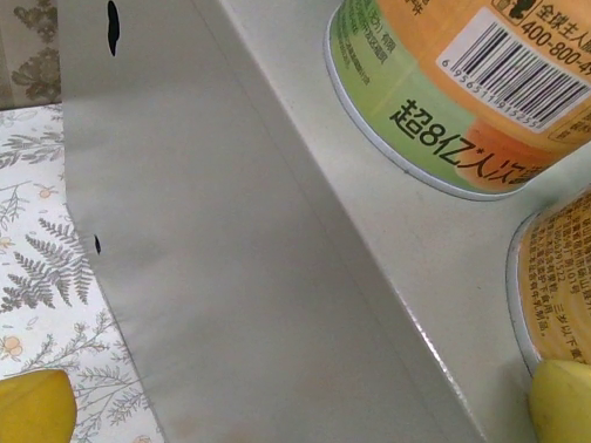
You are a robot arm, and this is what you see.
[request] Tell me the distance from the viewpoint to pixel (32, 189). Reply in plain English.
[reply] From where the picture was taken, pixel (32, 189) is about 0.43 metres away.
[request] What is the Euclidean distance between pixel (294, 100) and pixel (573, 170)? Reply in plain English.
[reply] The vector from pixel (294, 100) to pixel (573, 170) has a length of 0.10 metres.
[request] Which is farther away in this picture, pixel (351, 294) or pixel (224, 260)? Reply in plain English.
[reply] Checking pixel (351, 294) against pixel (224, 260), the farther from the camera turns out to be pixel (224, 260).
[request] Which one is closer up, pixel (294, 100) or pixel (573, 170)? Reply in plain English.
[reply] Pixel (294, 100) and pixel (573, 170) differ in depth, and the closer of them is pixel (294, 100).
